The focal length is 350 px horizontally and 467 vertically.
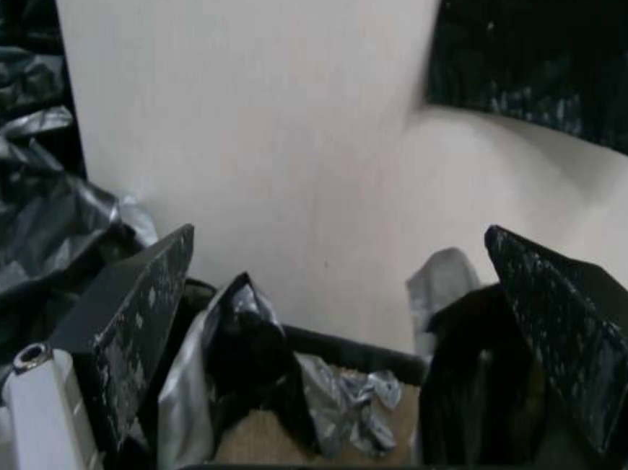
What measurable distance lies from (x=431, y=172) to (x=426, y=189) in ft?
0.063

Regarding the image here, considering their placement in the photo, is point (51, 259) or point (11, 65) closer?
point (51, 259)

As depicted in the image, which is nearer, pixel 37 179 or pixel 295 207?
pixel 37 179

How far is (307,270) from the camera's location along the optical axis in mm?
558

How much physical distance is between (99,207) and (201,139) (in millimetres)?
149

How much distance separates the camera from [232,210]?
51.8 centimetres

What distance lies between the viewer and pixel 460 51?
0.383m

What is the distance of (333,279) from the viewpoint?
560mm

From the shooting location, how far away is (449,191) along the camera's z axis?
0.470 m

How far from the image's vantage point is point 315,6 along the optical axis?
383 millimetres

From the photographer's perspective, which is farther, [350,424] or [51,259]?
[350,424]

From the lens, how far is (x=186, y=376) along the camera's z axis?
0.373 metres

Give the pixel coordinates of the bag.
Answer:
(466, 373)

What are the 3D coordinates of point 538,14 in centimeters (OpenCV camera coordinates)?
(22.6, -16.7, 35.3)

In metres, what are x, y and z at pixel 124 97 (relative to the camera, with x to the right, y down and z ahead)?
(-0.249, -0.135, 0.454)

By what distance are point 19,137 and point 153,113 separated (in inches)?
6.22

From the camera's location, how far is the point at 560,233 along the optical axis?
18.93 inches

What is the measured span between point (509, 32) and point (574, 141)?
0.145 m
